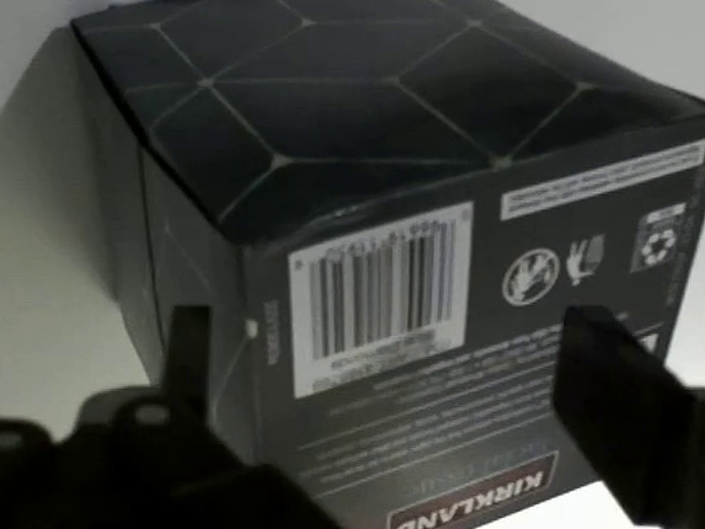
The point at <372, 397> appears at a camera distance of 0.199 meters.
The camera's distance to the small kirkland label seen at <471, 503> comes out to 0.238 meters.
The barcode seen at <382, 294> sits 0.185 meters from the camera.
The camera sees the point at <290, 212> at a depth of 0.169 meters.
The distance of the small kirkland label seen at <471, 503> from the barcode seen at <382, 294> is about 0.080 meters.
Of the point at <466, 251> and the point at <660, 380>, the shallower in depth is the point at <660, 380>.
